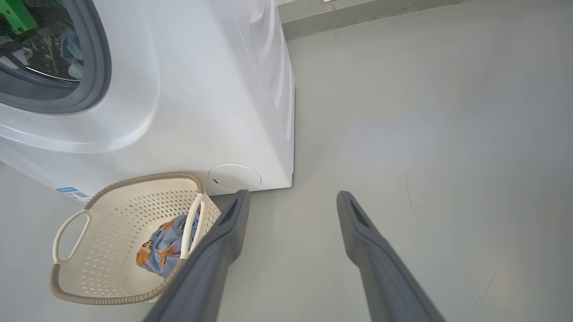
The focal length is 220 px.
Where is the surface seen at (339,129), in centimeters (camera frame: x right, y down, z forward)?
(12.6, -7.5, 50.9)

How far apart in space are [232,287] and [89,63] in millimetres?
381

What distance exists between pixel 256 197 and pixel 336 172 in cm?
17.3

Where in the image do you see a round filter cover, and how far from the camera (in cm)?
[235,177], 42.0 cm

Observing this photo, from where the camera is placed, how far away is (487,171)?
1.180 feet

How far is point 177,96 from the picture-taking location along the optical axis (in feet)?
0.890

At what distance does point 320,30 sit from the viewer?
0.774 metres

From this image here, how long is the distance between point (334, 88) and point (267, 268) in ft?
1.552

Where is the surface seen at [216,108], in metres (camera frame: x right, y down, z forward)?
(-0.090, -0.069, 0.286)

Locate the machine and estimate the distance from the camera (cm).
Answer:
[201, 89], 26.3 cm

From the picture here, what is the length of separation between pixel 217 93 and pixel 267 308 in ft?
1.051

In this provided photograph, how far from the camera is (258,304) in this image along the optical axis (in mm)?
340

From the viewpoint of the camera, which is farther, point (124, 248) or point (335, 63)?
point (335, 63)

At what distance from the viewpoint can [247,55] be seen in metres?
0.266

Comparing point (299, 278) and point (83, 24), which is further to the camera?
point (299, 278)

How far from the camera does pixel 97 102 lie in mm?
305

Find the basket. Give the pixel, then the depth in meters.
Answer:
[143, 179], 0.417 meters

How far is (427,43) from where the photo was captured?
0.603 m

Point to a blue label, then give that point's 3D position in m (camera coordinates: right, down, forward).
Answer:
(71, 193), at (-0.502, 0.074, 0.495)

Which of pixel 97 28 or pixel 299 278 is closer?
pixel 97 28

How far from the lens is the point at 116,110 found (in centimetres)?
31.4
